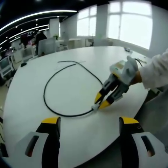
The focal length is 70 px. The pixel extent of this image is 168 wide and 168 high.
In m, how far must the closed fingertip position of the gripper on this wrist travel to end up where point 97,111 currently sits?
0.16

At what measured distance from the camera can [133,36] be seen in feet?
5.33

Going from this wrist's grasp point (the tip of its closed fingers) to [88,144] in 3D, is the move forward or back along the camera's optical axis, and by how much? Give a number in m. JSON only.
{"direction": "forward", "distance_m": 0.054}

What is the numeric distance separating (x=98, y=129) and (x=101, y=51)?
1027mm

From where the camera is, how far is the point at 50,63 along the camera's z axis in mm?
654

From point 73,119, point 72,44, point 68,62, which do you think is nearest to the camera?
point 73,119

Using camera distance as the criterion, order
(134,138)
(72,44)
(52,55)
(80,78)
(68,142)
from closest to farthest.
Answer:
(134,138), (68,142), (80,78), (52,55), (72,44)

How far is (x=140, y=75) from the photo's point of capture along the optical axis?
207 mm

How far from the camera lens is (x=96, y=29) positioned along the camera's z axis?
2.67 metres

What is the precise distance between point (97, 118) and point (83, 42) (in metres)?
3.83

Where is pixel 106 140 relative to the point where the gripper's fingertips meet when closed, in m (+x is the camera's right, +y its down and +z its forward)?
(0.054, 0.117, 0.060)

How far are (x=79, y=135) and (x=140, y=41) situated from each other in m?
2.65

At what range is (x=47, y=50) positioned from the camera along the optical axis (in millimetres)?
1293

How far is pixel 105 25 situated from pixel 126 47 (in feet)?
4.15

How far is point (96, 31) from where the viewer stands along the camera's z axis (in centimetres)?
271.4

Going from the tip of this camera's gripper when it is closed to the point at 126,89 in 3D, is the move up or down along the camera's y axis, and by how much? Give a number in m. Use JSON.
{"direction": "up", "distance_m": 0.040}

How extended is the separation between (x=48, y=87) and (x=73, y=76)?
6.62 inches

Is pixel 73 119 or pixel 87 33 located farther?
pixel 87 33

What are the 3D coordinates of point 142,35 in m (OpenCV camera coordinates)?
(1.728, -1.501, 1.357)

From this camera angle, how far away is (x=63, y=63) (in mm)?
641

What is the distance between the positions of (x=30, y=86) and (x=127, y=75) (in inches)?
19.82

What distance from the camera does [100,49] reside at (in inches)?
44.59

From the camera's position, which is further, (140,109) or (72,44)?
(72,44)

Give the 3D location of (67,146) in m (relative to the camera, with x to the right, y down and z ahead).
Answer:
(-0.054, 0.189, 0.161)

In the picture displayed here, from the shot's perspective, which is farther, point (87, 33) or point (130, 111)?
point (87, 33)

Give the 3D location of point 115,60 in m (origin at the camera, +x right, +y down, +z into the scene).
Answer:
(0.325, -0.253, 0.713)

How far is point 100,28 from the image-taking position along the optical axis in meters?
2.45
